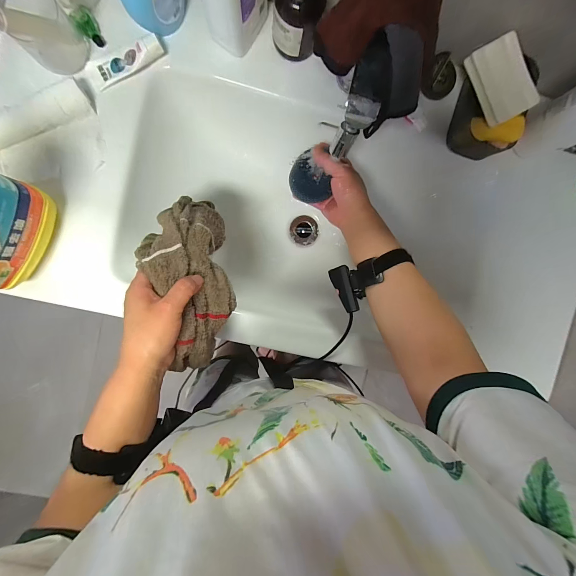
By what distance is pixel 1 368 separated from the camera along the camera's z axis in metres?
1.32

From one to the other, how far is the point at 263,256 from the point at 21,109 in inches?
16.24

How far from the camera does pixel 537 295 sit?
0.57 meters

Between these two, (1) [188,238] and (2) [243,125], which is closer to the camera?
(1) [188,238]

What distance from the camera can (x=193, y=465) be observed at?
20.1cm

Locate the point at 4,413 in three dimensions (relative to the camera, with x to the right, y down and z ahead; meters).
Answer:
(-1.301, 0.577, 1.331)

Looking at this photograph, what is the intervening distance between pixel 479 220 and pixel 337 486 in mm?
607

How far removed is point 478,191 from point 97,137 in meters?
0.68

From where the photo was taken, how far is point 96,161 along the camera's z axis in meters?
0.44

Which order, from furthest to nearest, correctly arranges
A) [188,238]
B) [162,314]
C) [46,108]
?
[46,108]
[188,238]
[162,314]

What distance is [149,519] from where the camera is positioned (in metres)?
0.17

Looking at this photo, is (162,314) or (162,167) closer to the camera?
(162,314)

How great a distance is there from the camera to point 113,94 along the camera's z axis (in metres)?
0.43

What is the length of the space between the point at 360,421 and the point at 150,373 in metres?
0.21

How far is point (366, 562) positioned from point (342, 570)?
1.3 cm

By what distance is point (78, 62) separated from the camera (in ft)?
1.40

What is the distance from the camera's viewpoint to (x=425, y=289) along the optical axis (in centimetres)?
34.6

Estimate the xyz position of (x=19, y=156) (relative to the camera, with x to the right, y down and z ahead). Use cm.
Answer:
(-39.1, -19.1, 42.2)

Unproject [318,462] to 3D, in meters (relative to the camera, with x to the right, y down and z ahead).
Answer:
(0.021, 0.118, 0.196)

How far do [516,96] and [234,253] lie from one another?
504 millimetres

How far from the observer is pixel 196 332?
34.1 cm

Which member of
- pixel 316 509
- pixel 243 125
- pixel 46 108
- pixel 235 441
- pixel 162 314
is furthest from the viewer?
pixel 243 125
